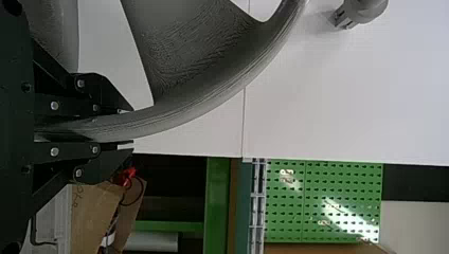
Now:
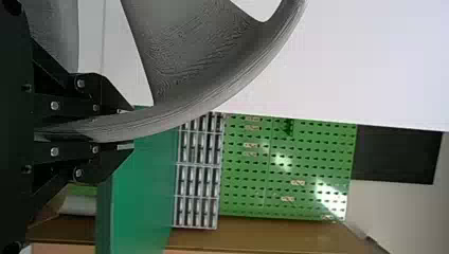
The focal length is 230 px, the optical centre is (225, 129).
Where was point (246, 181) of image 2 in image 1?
[284, 207]
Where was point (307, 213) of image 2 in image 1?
[343, 236]
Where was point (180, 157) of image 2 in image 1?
hidden
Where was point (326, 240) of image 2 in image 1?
out of view
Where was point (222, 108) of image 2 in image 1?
[343, 158]
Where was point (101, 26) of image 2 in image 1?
[242, 92]
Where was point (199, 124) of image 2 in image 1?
hidden
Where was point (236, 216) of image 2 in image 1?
[275, 242]
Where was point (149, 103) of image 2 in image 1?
[284, 156]
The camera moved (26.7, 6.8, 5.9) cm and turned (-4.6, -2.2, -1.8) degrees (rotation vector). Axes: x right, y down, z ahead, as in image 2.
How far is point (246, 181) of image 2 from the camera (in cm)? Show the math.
Same point in image 1: (284, 207)
Lens distortion: small
With the camera's turn undone = (284, 207) rotated by (4.6, 2.2, 1.8) degrees = (290, 190)
Disparity in x = 290 - 246 = 44 px
Pixels from centre = 290 - 225 = 65 px
Depth = (focal length * move right - pixels from centre * move ahead) / disparity = (230 * 26.7 - 65 * 5.9) / 44 = (6141 - 383.5) / 44 = 5757.5 / 44 = 130.9 cm
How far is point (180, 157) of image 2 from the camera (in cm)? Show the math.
Same point in image 1: hidden, so can't triangulate
Depth by eye ~ 112.6 cm
